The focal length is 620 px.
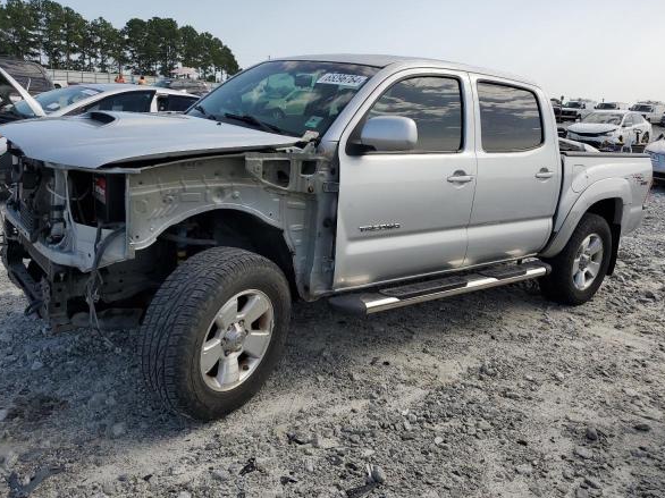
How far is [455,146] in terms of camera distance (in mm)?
4192

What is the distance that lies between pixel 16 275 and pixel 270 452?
188 cm

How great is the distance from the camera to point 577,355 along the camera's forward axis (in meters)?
4.53

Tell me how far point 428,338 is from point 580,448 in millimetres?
1503

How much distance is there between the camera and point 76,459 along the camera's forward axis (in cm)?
286

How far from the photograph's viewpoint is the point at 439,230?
13.7ft

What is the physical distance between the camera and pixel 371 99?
371 cm

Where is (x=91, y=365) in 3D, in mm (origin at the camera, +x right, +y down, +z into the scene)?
(-1455, 705, 3746)

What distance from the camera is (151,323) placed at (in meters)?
2.94

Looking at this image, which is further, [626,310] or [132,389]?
[626,310]

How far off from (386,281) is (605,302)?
9.55 feet

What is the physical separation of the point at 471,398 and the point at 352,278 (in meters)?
1.01

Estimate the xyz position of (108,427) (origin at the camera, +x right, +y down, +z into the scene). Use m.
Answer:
(-1.13, 0.90, 3.14)

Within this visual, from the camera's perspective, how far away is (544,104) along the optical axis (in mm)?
5077

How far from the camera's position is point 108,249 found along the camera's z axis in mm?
2918

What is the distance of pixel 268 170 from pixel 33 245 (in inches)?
52.0

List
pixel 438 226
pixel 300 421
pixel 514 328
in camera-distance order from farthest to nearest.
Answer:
1. pixel 514 328
2. pixel 438 226
3. pixel 300 421

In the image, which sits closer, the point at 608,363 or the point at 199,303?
the point at 199,303

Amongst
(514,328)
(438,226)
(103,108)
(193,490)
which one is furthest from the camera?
(103,108)

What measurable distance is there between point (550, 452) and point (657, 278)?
426 cm

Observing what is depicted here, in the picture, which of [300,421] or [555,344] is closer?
[300,421]

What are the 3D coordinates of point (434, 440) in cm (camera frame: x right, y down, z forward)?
(53, 100, 323)

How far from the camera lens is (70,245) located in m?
3.12
